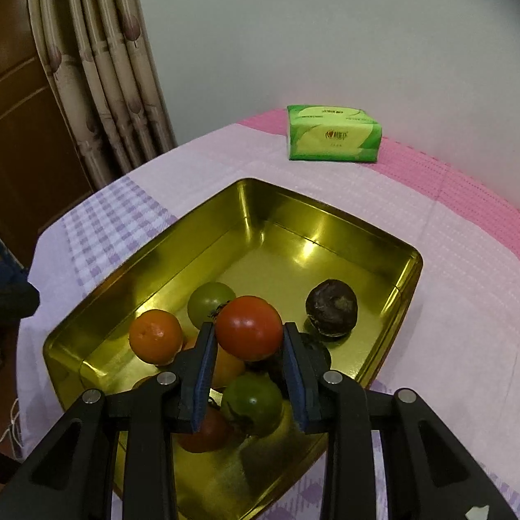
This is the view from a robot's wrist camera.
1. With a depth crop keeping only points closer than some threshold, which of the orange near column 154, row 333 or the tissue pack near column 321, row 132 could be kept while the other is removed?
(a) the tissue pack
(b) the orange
b
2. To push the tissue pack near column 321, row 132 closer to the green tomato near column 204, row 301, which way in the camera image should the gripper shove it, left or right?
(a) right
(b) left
b
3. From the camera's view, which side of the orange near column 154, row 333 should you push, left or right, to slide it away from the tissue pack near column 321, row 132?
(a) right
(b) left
a
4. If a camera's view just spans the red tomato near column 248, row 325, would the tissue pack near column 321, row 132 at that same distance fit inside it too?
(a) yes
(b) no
b
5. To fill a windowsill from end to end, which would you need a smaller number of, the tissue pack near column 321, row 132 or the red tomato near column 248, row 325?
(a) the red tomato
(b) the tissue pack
b
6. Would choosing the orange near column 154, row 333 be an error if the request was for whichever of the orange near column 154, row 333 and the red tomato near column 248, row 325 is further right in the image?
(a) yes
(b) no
a
